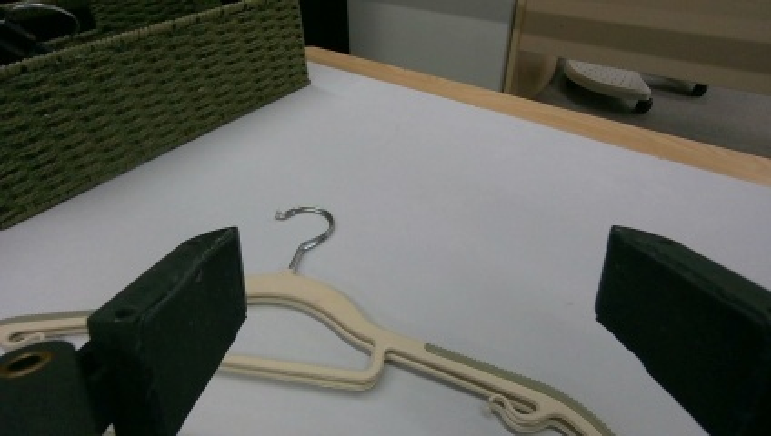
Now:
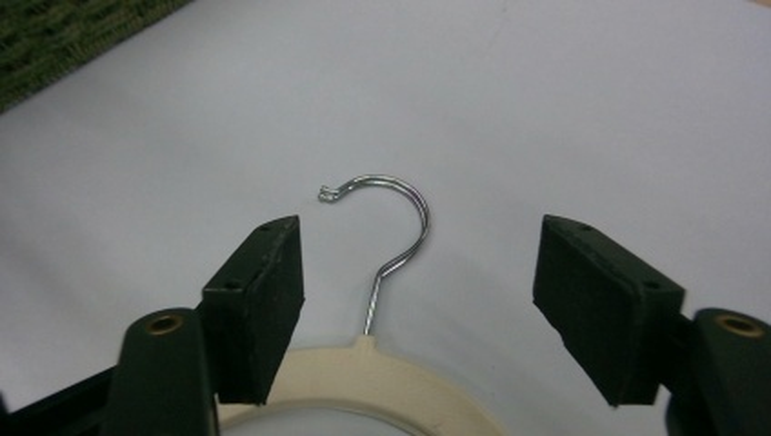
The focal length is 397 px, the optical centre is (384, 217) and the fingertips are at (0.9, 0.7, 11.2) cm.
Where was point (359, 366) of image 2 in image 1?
[282, 280]
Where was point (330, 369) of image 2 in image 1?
[267, 280]
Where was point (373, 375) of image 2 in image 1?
[288, 283]
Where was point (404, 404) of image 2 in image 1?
[302, 293]
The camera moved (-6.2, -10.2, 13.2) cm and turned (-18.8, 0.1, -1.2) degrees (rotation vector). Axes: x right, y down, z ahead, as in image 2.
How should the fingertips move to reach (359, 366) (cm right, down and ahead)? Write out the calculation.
Match in image 1: (282, 280)
Lens distortion: small
Corrected for the turn = (282, 280) rotated by (18.8, -0.1, 1.2) degrees = (281, 146)
Shift in y = 146 - 366 = -220 px
Pixels from centre = 146 - 217 = -71 px
Depth = (focal length * move down - pixels from centre * move ahead) / shift = (397 * (-10.2) - (-71) * 13.2) / (-220) = (-4049.4 - (-937.2)) / (-220) = -3112.2 / (-220) = 14.1 cm
Right of the camera = (x - centre x) * depth / focal length = (359 - 384) * 14.1 / 397 = -0.9 cm
Down from the camera = (y - centre y) * depth / focal length = (366 - 217) * 14.1 / 397 = 5.3 cm
Offset = (right, down, depth) - fingertips = (-0.9, 5.3, 14.1) - (0.9, 0.7, 11.2) = (-1.8, 4.6, 2.9) cm
Between the fingers? no
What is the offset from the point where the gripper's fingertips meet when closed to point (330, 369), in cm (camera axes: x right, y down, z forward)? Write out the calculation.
Match in image 1: (267, 280)
Lens distortion: small
Corrected for the turn = (267, 280) rotated by (18.8, -0.1, 1.2) degrees = (266, 146)
Shift in y = 146 - 369 = -223 px
Pixels from centre = 146 - 217 = -71 px
Depth = (focal length * move down - pixels from centre * move ahead) / shift = (397 * (-10.2) - (-71) * 13.2) / (-223) = (-4049.4 - (-937.2)) / (-223) = -3112.2 / (-223) = 14.0 cm
Right of the camera = (x - centre x) * depth / focal length = (330 - 384) * 14.0 / 397 = -1.9 cm
Down from the camera = (y - centre y) * depth / focal length = (369 - 217) * 14.0 / 397 = 5.4 cm
Offset = (right, down, depth) - fingertips = (-1.9, 5.4, 14.0) - (0.9, 0.7, 11.2) = (-2.8, 4.7, 2.8) cm
Between the fingers? no
